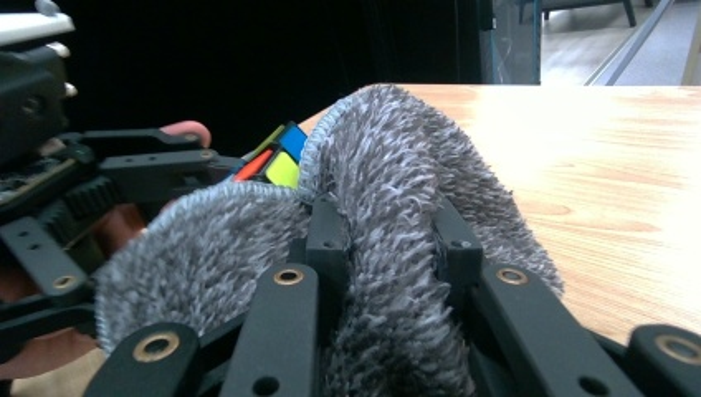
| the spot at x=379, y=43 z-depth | 144.5 centimetres. |
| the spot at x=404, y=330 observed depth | 7.1 centimetres. |
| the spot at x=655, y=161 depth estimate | 28.6 centimetres. |
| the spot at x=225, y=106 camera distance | 109.4 centimetres. |
